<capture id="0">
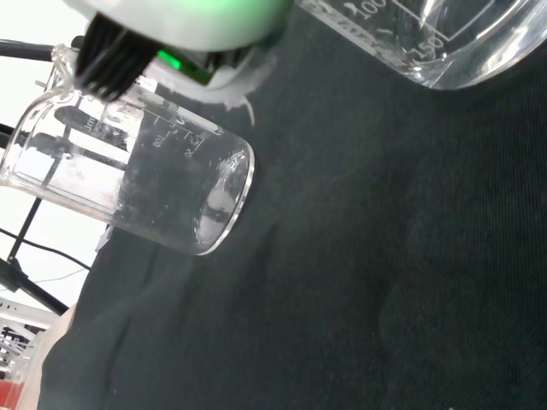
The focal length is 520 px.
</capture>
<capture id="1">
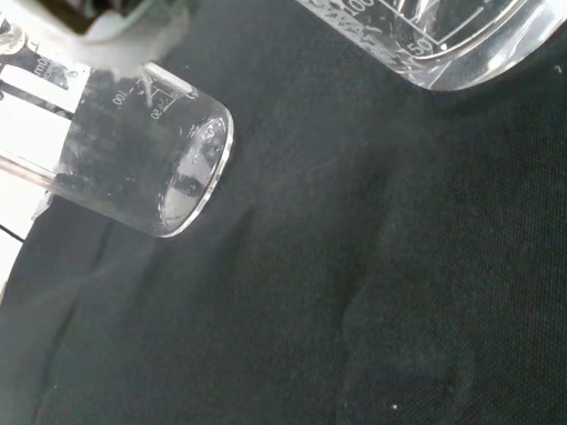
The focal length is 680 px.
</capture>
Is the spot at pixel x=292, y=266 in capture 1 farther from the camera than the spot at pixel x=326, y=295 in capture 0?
Yes.
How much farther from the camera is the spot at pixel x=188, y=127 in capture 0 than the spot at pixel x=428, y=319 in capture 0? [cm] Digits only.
12.5
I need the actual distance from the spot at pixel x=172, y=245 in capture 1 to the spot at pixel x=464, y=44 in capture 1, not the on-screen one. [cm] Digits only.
16.4
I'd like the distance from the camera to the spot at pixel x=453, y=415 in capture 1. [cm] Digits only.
12.2
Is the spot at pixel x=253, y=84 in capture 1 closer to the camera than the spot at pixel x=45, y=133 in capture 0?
No.
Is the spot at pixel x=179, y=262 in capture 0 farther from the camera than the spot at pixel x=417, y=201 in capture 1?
Yes.
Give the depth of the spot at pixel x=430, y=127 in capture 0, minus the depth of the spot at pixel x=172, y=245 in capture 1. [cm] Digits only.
-13.7
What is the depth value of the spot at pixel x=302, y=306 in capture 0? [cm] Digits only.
16.0
